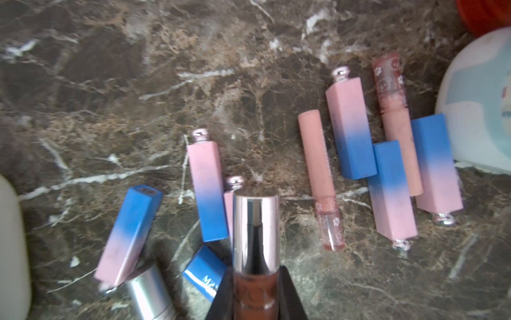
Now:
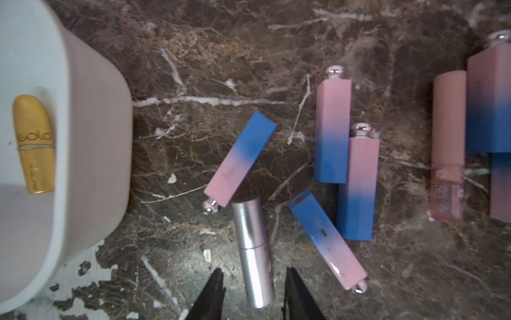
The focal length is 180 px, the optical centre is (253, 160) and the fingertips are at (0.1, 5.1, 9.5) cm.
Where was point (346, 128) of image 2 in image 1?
[217, 186]
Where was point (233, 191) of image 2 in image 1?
[120, 270]
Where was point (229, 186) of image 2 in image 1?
[116, 265]
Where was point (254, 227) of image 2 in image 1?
[153, 297]
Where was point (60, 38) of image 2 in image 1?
out of view
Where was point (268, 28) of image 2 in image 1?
[139, 99]
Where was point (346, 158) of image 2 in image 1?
[223, 214]
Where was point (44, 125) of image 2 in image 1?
out of view
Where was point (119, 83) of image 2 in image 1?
out of view
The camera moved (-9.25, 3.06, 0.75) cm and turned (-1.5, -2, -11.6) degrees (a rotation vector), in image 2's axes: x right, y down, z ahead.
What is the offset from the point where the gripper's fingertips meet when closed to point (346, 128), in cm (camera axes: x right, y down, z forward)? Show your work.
Match in image 1: (217, 186)
Lens distortion: small
Without the rotation = (217, 186) rotated by (1.5, 2, 11.6) degrees = (220, 174)
Shift in x = 220 − 346 = -126 px
Pixels from centre = 220 − 253 = -33 px
Depth = (focal length × move right − pixels from centre × move ahead) / shift = (180 × (-9.25) − (-33) × 0.75) / (-126) = (-1665 − (-24.75)) / (-126) = -1640.25 / (-126) = 13.0 cm
Right of the camera = (x − centre x) × depth / focal length = (346 − 253) × 13.0 / 180 = 6.7 cm
Down from the camera = (y − centre y) × depth / focal length = (128 − 160) × 13.0 / 180 = -2.3 cm
From the fingertips = (right, down, depth) − fingertips = (6.7, -2.3, 13.0) − (0.1, 5.1, 9.5) = (6.6, -7.4, 3.5) cm
Between the fingers? no
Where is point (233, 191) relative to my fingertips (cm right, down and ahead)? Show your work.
Match in image 1: (120, 270)
Lens distortion: small
Without the rotation = (120, 270) rotated by (1.5, 2, 11.6) degrees = (113, 234)
Shift in x = 113 − 233 = -120 px
Pixels from centre = 113 − 253 = -140 px
Depth = (focal length × move right − pixels from centre × move ahead) / shift = (180 × (-9.25) − (-140) × 0.75) / (-120) = (-1665 − (-105)) / (-120) = -1560 / (-120) = 13.0 cm
Right of the camera = (x − centre x) × depth / focal length = (233 − 253) × 13.0 / 180 = -1.4 cm
Down from the camera = (y − centre y) × depth / focal length = (191 − 160) × 13.0 / 180 = 2.2 cm
From the fingertips = (right, down, depth) − fingertips = (-1.4, 2.2, 13.0) − (0.1, 5.1, 9.5) = (-1.5, -2.9, 3.5) cm
Between the fingers? no
